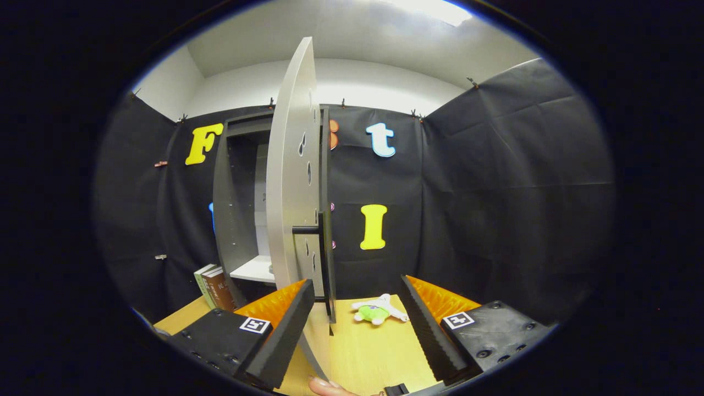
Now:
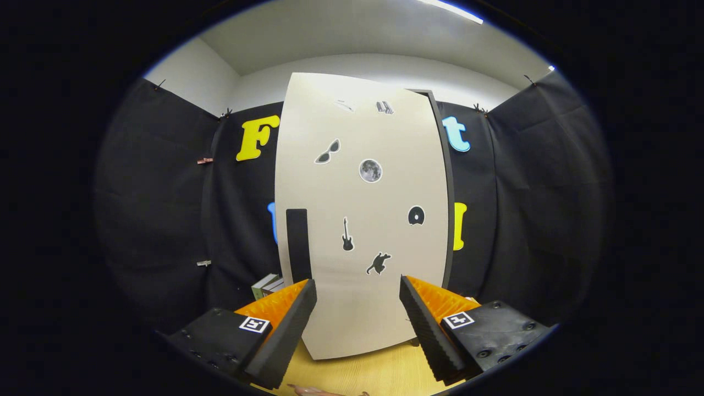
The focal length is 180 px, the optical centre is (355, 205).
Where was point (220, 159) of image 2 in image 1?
[173, 163]
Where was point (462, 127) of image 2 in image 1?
[390, 133]
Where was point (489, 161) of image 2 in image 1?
[417, 165]
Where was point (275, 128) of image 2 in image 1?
[218, 136]
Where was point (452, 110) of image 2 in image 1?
[385, 117]
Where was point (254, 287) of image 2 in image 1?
[195, 274]
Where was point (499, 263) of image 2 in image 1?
[429, 261]
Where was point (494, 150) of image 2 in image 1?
[423, 154]
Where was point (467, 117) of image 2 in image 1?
[399, 123]
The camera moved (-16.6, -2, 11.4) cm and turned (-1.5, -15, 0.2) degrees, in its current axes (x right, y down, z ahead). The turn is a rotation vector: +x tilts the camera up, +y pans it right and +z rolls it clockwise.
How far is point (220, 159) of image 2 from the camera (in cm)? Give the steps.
Same point in image 1: (173, 163)
Lens distortion: too large to triangulate
Depth ~ 88.7 cm
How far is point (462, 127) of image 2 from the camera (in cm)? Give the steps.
Same point in image 1: (390, 133)
Lens distortion: too large to triangulate
Depth ~ 94.3 cm
